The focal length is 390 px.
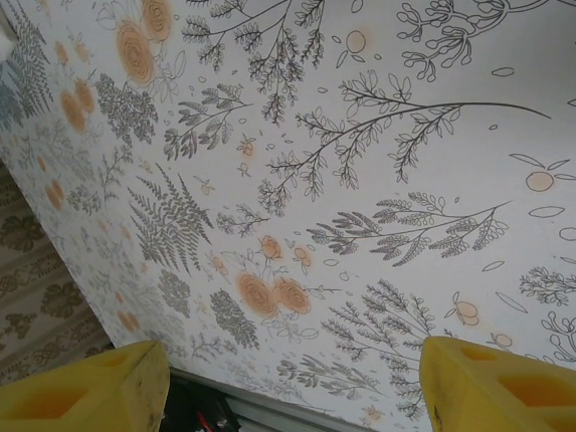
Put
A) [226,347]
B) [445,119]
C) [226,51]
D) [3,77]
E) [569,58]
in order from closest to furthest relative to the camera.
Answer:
[569,58]
[445,119]
[226,51]
[226,347]
[3,77]

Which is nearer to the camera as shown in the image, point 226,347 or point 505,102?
point 505,102

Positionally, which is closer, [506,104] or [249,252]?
[506,104]

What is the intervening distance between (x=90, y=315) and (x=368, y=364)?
2.179 ft

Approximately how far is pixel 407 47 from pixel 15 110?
19.83 inches

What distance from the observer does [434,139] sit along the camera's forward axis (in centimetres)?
15.8

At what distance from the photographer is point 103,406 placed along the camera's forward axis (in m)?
0.064

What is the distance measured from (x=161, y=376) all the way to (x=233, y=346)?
0.297 metres

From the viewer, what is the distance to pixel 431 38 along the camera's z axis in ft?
0.465

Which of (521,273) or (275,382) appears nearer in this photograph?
(521,273)

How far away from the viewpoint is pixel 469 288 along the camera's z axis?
180mm

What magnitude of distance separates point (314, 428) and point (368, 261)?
20.8 centimetres

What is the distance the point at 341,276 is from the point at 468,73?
132mm

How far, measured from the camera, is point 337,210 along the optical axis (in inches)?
8.29

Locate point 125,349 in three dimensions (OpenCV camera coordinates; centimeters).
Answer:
(-3.5, 2.9, 8.5)

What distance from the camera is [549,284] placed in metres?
0.156

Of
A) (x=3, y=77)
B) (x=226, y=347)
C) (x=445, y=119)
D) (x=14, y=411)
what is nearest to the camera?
(x=14, y=411)

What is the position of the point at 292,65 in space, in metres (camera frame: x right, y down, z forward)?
(0.002, -0.072, 0.186)

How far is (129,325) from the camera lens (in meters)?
0.572

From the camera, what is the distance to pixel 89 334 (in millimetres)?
746

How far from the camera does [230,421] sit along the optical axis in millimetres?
454

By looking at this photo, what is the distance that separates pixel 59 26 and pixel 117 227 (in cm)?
20.3

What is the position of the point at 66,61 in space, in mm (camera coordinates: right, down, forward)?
(-190, -133, 332)
